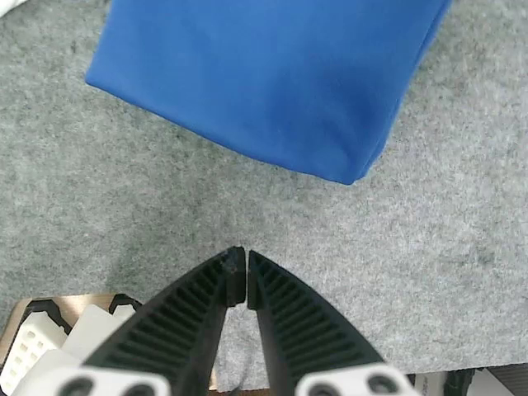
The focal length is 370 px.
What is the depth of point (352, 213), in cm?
25.6
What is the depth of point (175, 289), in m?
0.106
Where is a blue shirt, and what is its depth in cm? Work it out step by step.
Pixel: (264, 78)
Opposite edges: (109, 92), (404, 92)
Apparent size = 404 - 109 = 295 px
True size ≈ 13.9 cm
Distance = focal length · true size / apparent size = 370 · 13.9 / 295 = 17.4 cm
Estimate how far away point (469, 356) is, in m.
0.306
